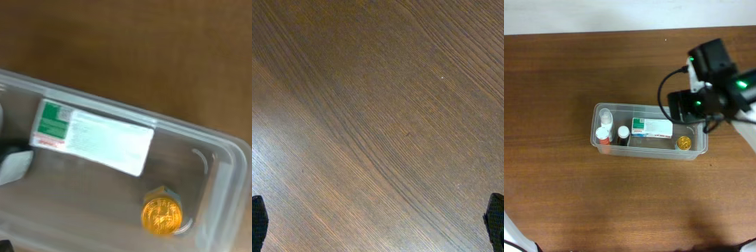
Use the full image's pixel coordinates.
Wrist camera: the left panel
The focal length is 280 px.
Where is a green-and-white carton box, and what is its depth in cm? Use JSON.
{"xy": [93, 136], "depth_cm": 29.1}
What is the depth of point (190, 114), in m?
0.319
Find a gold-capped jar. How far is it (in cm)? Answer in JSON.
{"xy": [162, 214], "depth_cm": 26.9}
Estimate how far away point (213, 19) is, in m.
0.315
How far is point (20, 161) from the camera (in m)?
0.295
